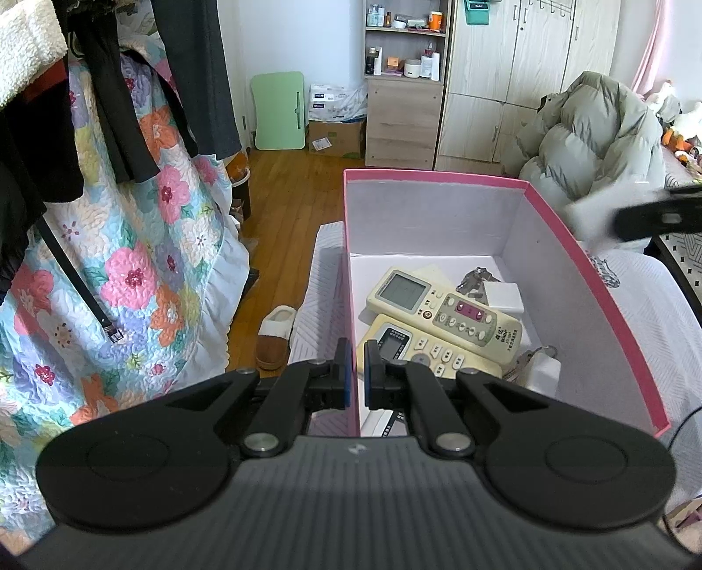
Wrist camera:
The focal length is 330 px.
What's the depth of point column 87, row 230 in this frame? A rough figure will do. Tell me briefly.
It's roughly 46 centimetres from the lens.
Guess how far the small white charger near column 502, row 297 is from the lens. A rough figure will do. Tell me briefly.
Estimated at 30 centimetres.
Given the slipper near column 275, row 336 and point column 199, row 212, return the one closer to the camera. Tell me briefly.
Point column 199, row 212, it seems.
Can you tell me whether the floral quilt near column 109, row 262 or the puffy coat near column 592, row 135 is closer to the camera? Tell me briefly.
The floral quilt, it seems.
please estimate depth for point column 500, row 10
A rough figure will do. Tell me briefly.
125 centimetres.
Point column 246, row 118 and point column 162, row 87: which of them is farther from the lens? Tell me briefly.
It would be point column 246, row 118.
